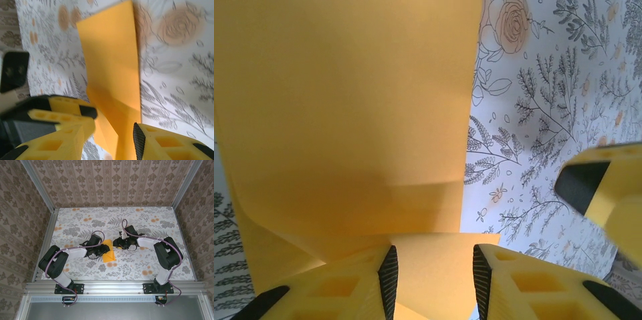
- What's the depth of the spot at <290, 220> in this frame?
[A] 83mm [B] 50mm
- A
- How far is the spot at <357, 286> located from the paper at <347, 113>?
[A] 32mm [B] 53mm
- B
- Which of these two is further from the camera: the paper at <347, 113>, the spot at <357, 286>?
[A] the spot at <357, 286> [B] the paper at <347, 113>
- B
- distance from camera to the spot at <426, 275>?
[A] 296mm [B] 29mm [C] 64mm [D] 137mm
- D
